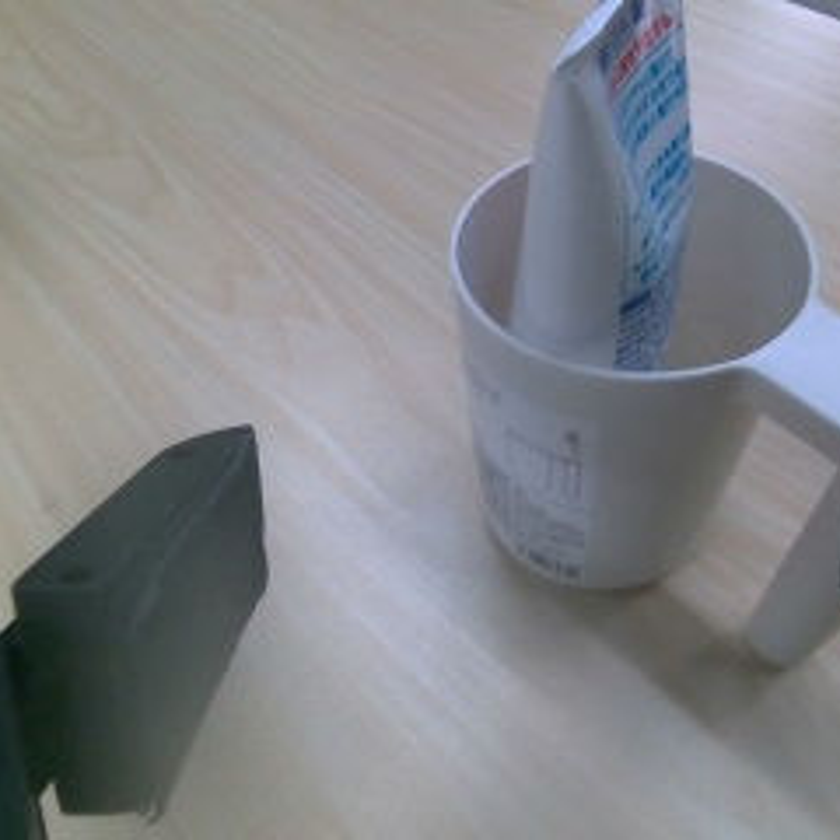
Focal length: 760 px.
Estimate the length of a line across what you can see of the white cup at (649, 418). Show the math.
Actual size ≈ 10.7 cm
Edges: (513, 555), (813, 256)
Size in the image = √((813 − 513)² + (555 − 256)²) = 424 px
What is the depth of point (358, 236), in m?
0.316
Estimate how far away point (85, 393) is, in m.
0.270
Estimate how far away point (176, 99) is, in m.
0.387
